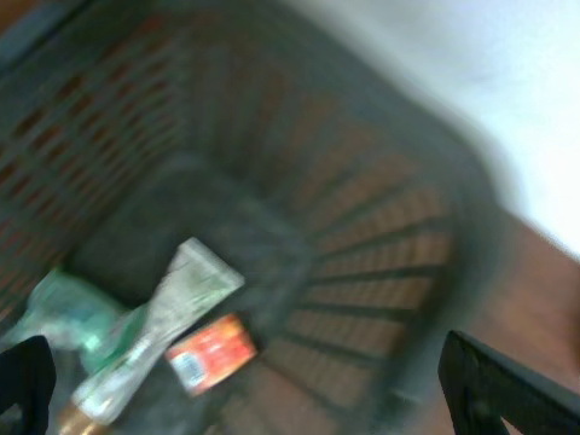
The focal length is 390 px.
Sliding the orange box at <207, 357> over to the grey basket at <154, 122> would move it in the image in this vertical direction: up.
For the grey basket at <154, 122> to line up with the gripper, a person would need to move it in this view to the right.
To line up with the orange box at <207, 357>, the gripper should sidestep left.
